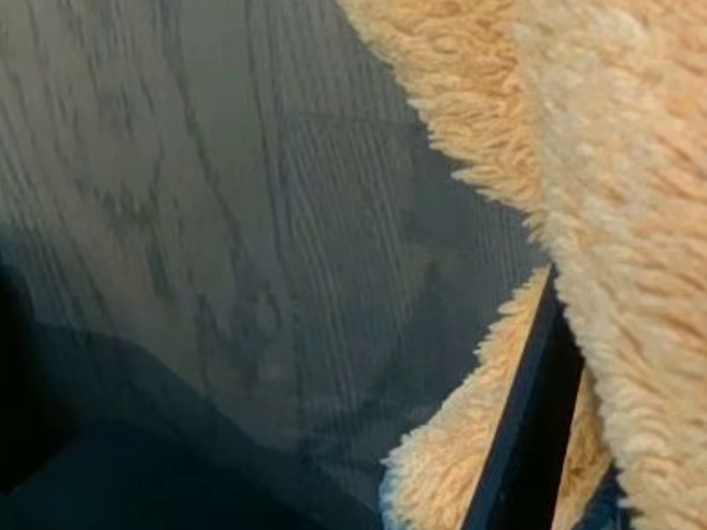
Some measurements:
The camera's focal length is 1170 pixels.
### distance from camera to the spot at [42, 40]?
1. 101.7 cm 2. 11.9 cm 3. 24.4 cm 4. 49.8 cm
4

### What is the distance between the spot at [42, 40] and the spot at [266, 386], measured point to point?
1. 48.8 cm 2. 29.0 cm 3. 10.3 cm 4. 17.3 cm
4

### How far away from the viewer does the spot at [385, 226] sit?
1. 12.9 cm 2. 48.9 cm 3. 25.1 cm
2

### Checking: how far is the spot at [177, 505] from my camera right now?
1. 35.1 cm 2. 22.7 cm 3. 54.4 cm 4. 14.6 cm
3

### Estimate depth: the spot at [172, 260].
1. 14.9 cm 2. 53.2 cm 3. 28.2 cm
2

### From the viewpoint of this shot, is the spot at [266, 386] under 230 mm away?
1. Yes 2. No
2

